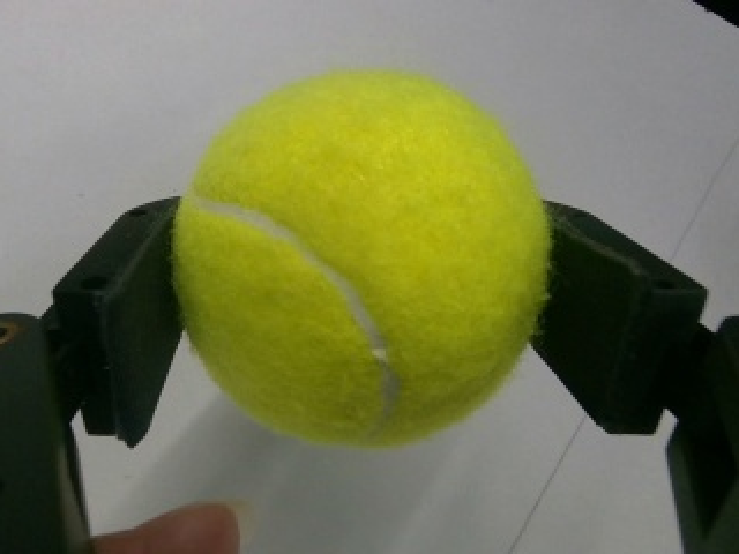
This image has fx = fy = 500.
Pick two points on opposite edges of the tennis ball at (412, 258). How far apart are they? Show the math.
True span ~ 6.6 cm
Edge pixels: (174, 258), (546, 258)
Apparent span = 546 - 174 = 372 px
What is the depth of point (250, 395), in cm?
9.0
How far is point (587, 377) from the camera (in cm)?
8.9
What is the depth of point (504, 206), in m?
0.082
